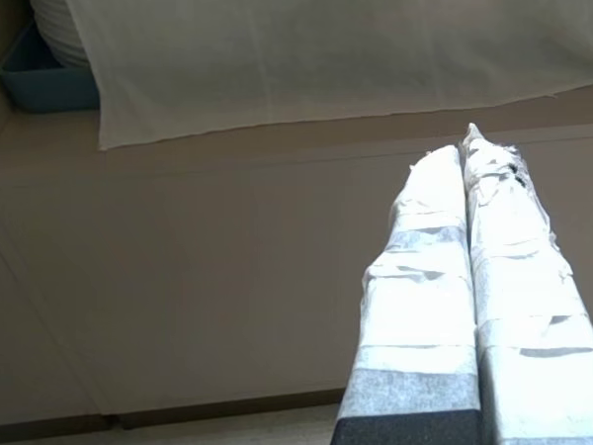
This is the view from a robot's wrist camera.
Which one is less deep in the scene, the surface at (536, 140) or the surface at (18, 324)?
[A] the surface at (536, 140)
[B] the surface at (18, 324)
[A]
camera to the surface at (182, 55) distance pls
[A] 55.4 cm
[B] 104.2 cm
[A]
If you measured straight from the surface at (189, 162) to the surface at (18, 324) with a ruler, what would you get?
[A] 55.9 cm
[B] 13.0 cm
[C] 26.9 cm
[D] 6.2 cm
[C]
